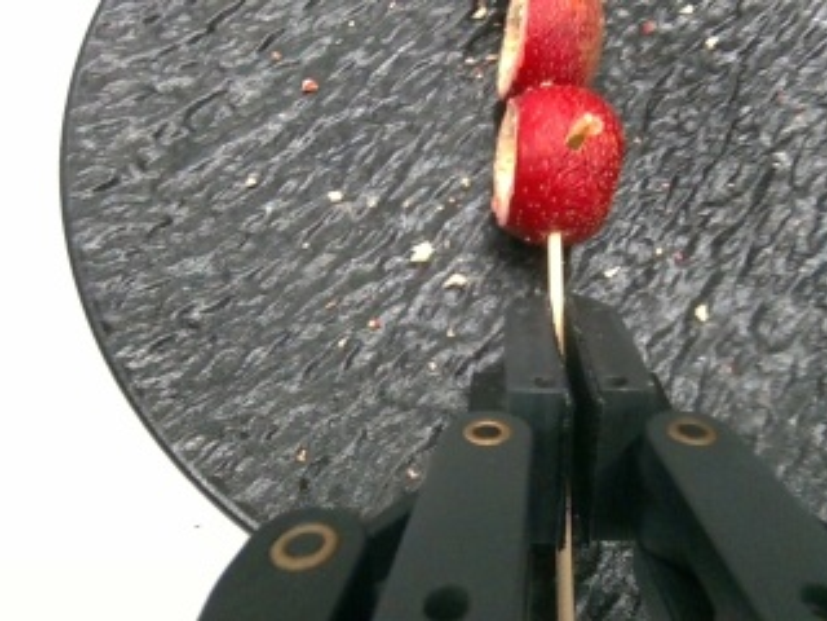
the cored red fruit @ (562, 135) real width	21 mm.
depth reading for the stick @ (556, 288)	100 mm.
viewer distance to the cored red fruit @ (562, 135)	89 mm.
